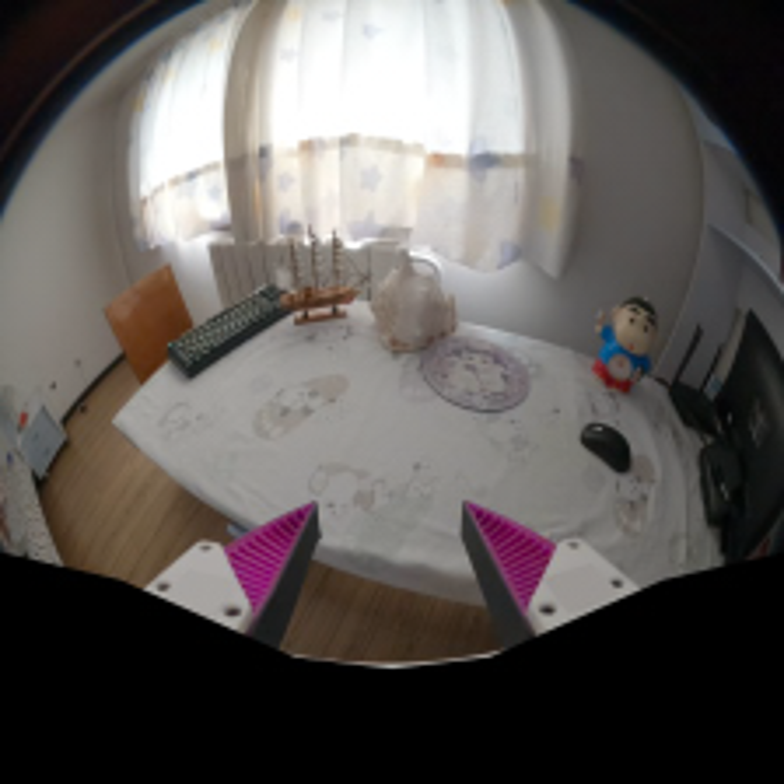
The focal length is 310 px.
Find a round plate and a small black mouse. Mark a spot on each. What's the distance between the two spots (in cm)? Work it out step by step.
Round plate: pixel (477, 376), depth ≈ 59.8 cm
Small black mouse: pixel (607, 446), depth ≈ 44.0 cm
Offset in the image plane ≈ 24.7 cm
Depth offset = 59.8 - 44.0 = 15.8 cm
Total distance = √(offset in the image plane² + depth offset²) = √(24.7² + 15.8²) = 29.3 cm
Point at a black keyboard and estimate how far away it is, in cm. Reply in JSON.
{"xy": [225, 337], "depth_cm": 60.7}
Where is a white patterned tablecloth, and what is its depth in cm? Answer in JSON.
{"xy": [351, 439], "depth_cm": 48.0}
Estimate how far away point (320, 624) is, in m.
0.85
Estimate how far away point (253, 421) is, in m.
0.49
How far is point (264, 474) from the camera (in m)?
0.42
